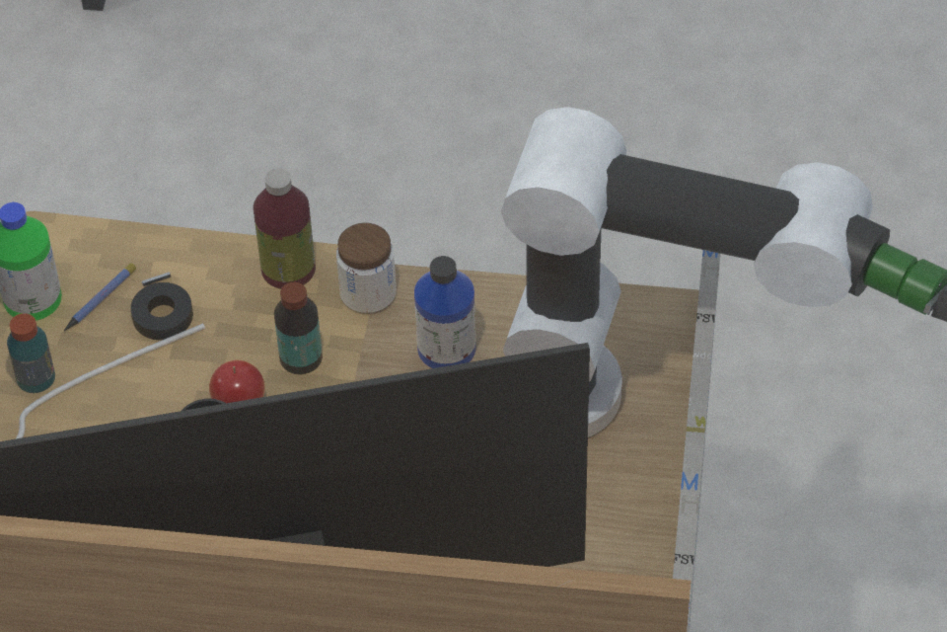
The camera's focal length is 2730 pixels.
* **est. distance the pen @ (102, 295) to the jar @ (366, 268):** 33 cm
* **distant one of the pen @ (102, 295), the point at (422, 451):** the pen @ (102, 295)
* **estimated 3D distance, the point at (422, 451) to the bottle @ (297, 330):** 51 cm
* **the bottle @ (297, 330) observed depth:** 310 cm
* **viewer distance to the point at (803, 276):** 287 cm
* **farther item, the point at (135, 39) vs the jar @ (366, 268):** the point at (135, 39)
